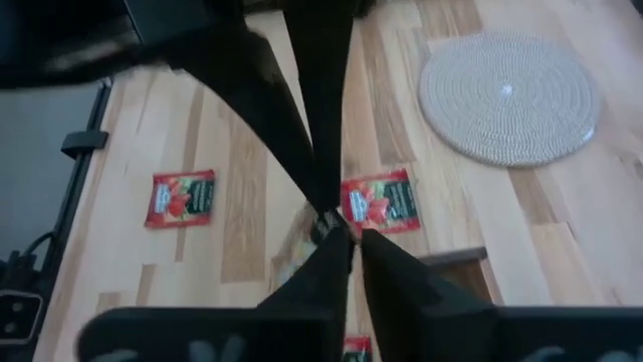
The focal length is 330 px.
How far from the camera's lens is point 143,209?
0.374m

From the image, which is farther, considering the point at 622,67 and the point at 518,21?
the point at 518,21

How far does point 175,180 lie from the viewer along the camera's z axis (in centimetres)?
38.0

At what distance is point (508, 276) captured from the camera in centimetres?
30.1

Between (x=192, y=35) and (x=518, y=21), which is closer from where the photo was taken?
(x=192, y=35)

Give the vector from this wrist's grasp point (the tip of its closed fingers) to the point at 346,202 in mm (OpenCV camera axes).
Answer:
(14, 2, 237)

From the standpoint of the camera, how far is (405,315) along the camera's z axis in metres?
0.064

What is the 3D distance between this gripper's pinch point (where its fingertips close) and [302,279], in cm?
4.2

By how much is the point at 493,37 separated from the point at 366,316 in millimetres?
378

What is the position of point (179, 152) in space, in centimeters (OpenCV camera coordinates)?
(-17.8, -3.9, 40.3)

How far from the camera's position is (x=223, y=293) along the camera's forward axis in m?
0.322

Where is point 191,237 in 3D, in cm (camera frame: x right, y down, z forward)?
(-14.3, 5.9, 35.2)

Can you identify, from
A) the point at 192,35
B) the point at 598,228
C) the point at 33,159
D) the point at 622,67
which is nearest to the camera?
the point at 192,35

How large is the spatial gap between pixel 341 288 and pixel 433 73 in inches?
15.53

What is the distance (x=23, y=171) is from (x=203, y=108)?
0.813 ft

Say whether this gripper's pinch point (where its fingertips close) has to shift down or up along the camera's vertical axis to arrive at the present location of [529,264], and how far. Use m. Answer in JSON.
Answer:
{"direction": "down", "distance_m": 0.058}

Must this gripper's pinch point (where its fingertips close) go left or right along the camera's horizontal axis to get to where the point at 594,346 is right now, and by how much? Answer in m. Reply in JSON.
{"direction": "right", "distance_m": 0.020}

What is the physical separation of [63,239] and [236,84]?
0.391m

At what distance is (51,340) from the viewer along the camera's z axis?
32.0 centimetres

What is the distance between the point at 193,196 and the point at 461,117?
31.9 centimetres

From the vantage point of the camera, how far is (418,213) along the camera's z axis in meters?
0.336

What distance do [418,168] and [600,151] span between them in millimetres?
192

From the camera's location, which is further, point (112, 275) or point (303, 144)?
point (112, 275)

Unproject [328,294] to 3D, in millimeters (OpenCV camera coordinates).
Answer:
(1, 22, 64)

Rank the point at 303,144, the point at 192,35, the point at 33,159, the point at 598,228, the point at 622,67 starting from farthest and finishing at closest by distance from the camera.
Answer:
1. the point at 33,159
2. the point at 622,67
3. the point at 598,228
4. the point at 303,144
5. the point at 192,35

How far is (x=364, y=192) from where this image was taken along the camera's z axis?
34.9 centimetres

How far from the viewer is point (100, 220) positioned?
37.4cm
